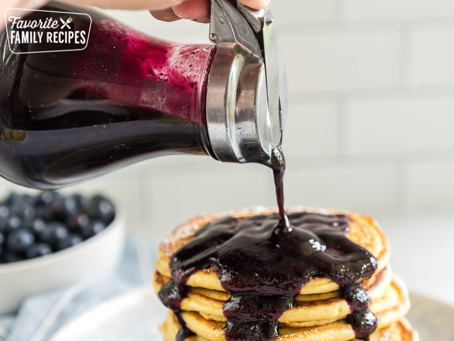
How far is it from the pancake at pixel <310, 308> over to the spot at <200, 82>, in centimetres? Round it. ~10 cm
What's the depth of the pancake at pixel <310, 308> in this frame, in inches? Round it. ~16 in
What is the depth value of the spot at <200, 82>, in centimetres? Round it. ~38 cm
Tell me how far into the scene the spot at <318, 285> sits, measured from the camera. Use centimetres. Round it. ~40 cm
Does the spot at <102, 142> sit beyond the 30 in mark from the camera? nope
